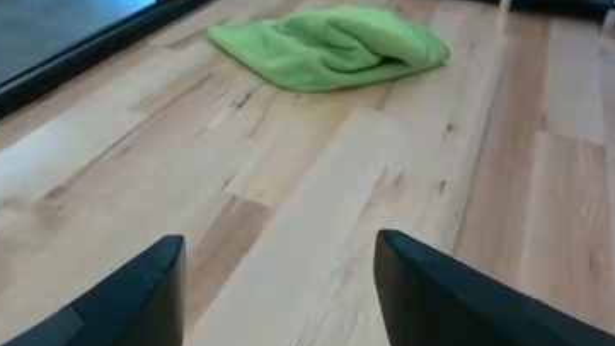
Query: The green cloth located at x=344, y=46 — how wide is it in reality?
Result: 65 mm
Query: Estimate how far from the lens the green cloth located at x=344, y=46 is.
Result: 446 mm
Query: Give the true size of the green cloth located at x=344, y=46 along its longest axis.
Result: 169 mm
